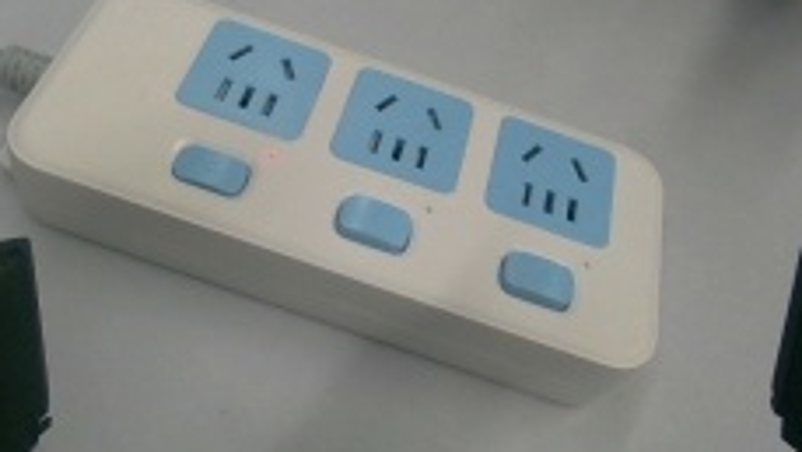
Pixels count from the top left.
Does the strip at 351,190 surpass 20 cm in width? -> no
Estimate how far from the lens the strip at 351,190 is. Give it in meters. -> I'd estimate 0.191 m.
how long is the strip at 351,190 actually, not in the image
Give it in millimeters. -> 166 mm end to end.
